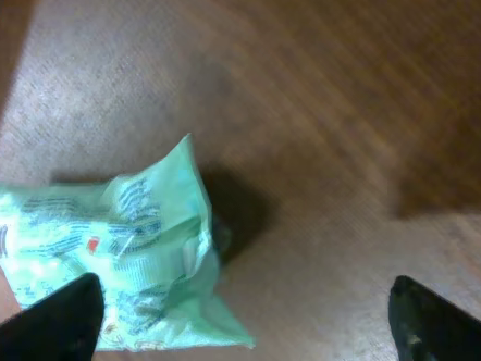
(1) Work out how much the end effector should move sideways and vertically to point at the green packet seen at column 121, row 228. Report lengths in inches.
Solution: 1.5 inches left and 0.2 inches up.
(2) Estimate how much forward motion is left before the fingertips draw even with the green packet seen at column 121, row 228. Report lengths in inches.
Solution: ~0.8 inches.
